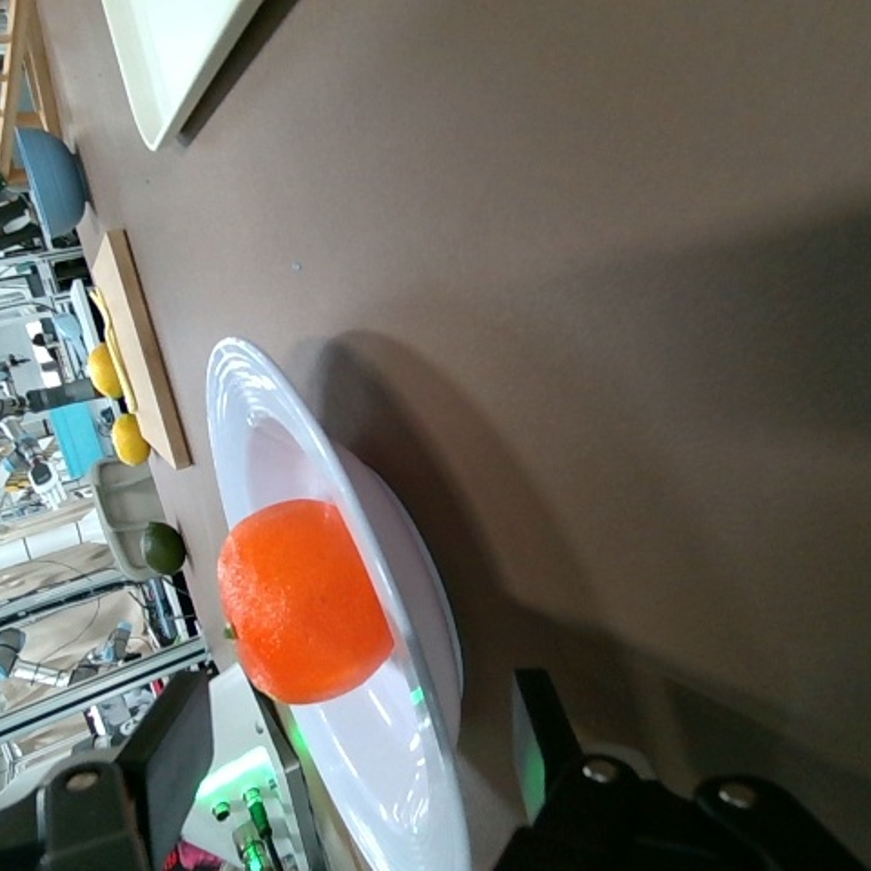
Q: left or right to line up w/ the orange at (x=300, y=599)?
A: left
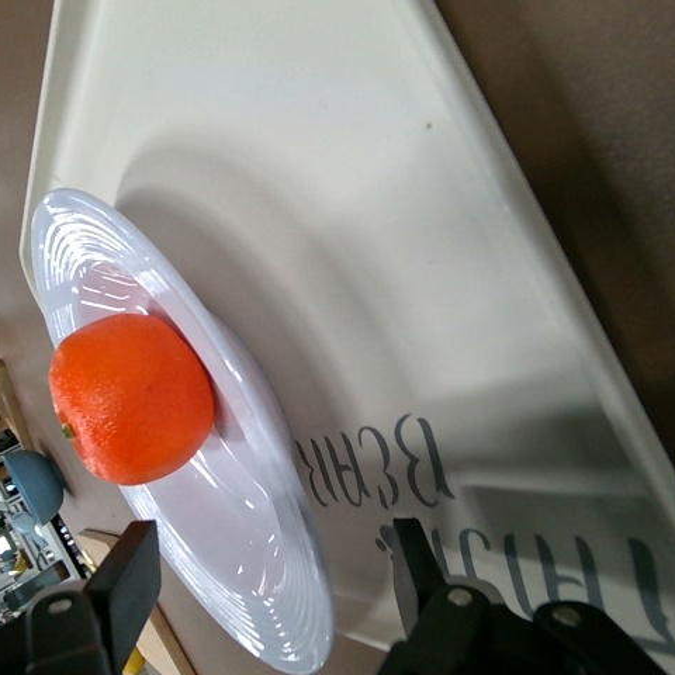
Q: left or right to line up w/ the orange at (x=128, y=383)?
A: left
